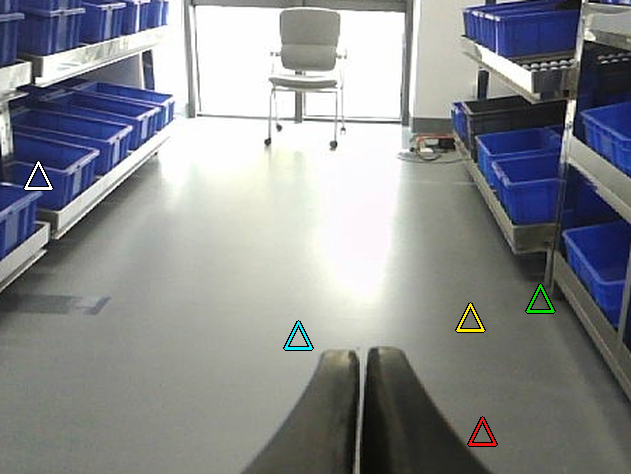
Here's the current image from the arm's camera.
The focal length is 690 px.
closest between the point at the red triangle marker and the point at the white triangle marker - The point at the red triangle marker
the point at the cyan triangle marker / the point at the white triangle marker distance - 1.2 metres
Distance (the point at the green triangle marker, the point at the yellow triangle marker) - 0.3 metres
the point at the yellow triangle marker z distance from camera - 2.3 metres
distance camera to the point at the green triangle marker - 2.4 metres
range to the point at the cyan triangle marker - 2.2 metres
